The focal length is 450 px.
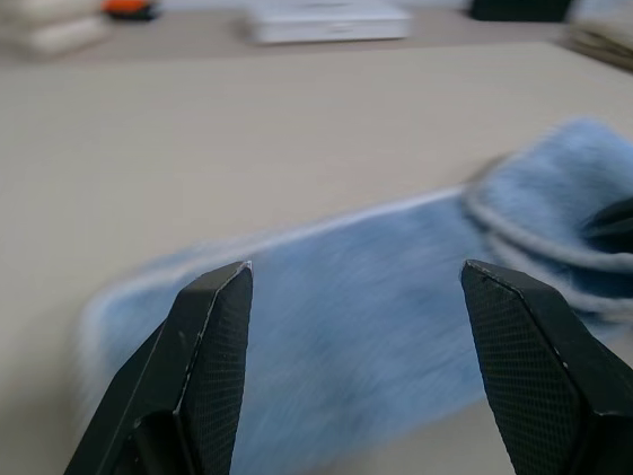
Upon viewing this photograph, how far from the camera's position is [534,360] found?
71 millimetres

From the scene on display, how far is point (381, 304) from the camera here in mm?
179

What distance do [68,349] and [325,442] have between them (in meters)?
0.094

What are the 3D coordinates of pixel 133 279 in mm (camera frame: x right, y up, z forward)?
(-74, -17, 179)

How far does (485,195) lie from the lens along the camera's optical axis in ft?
0.781

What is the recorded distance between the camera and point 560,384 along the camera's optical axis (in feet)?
0.208

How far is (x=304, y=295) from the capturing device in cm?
18.0

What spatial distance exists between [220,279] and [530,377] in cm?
5.7

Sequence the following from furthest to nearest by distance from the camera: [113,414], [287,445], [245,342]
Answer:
1. [287,445]
2. [245,342]
3. [113,414]

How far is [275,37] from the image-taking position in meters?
0.466

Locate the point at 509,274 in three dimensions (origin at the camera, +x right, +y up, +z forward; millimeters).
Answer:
(38, -7, 87)

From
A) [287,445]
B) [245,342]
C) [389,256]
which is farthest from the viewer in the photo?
[389,256]

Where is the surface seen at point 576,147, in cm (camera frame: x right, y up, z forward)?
(15.5, 5.4, 26.3)

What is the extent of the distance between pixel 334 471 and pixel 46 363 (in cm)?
10.1

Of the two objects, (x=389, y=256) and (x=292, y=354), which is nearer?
(x=292, y=354)

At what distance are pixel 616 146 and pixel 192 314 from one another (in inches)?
11.05

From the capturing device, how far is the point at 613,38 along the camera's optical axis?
20.04 inches

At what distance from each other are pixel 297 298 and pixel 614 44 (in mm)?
551

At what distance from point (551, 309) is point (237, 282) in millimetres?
58

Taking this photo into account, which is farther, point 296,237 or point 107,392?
point 296,237

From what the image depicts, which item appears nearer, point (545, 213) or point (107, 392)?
point (107, 392)

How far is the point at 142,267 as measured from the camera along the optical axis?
0.607 ft

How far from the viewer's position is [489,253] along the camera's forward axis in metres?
0.210
